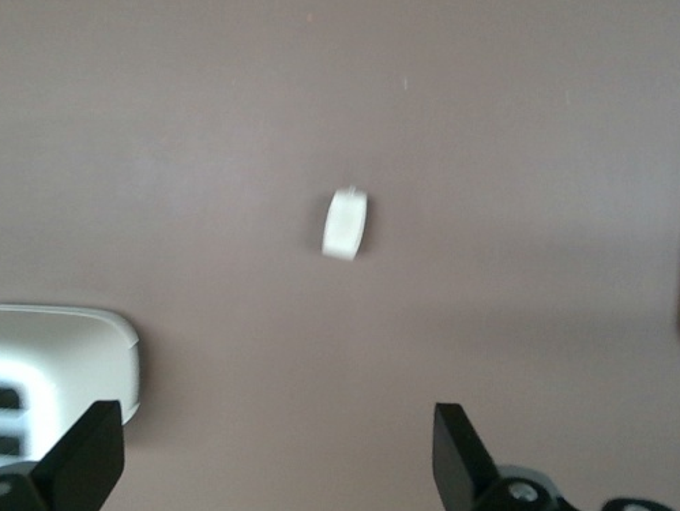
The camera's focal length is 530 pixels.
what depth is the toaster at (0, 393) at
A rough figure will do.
45 centimetres

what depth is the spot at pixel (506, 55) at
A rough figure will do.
53 centimetres

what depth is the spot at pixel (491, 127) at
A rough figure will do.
54 centimetres

